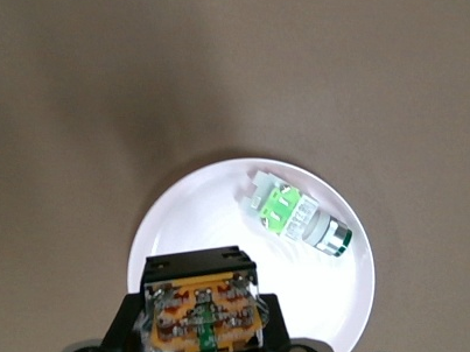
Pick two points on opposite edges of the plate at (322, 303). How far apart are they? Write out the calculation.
Physical size ≈ 17.8 cm
Edge pixels: (149, 208), (375, 282)
Apparent size = √((375 - 149)² + (282 - 208)²) = 238 px
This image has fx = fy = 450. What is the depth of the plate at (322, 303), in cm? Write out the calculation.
Depth = focal length · physical size / apparent size = 450 · 17.8 / 238 = 33.7 cm
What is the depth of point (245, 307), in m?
0.128
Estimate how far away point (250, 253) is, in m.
0.347
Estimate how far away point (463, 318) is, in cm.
35.3
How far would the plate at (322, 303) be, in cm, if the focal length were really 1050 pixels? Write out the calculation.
Depth = focal length · physical size / apparent size = 1050 · 17.8 / 238 = 78.5 cm
